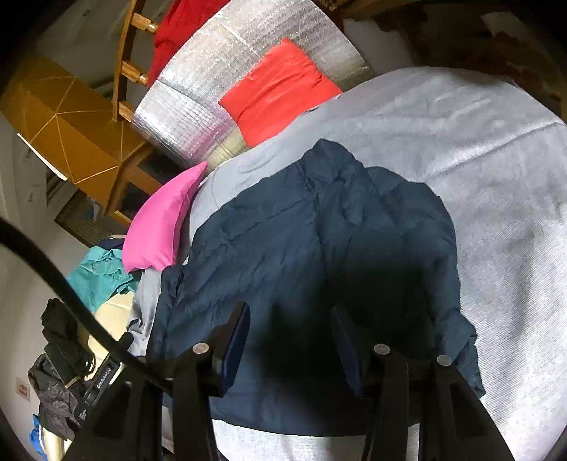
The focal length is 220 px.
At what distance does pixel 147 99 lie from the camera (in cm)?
67.4

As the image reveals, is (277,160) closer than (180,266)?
No

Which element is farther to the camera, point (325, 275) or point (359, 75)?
point (359, 75)

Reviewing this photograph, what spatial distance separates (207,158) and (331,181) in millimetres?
983

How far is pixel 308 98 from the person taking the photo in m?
0.580

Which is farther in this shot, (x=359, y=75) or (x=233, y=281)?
(x=359, y=75)

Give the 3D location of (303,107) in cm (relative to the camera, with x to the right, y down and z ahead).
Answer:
(5.4, -45.4, 59.5)

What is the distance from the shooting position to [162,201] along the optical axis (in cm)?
60.3

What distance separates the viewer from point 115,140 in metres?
0.739

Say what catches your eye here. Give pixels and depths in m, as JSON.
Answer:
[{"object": "red cushion", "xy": [280, 92], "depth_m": 0.611}]

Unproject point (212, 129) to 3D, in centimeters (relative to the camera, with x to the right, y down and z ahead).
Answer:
(-35.3, -56.2, 87.2)

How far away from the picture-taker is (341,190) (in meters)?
0.198

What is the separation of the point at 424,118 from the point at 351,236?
9.46 inches

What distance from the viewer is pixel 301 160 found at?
10.35 inches

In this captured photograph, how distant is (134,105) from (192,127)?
17.11 inches

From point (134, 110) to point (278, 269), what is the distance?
1245 millimetres

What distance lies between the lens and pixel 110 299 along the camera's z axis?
26.70 inches

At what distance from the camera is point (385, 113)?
0.297m
